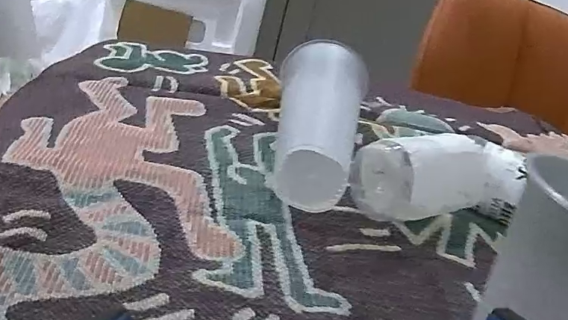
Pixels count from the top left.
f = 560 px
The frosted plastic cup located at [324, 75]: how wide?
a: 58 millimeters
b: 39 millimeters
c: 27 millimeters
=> a
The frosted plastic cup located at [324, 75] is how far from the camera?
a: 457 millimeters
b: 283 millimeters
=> a
